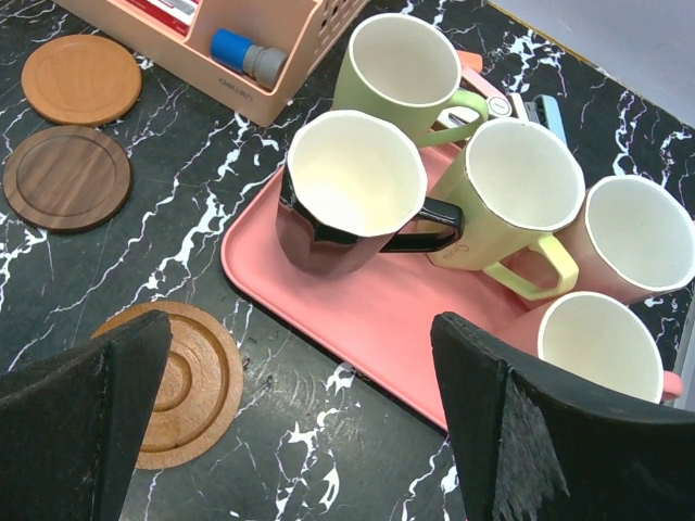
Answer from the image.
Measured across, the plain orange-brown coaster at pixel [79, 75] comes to 9.0 cm.
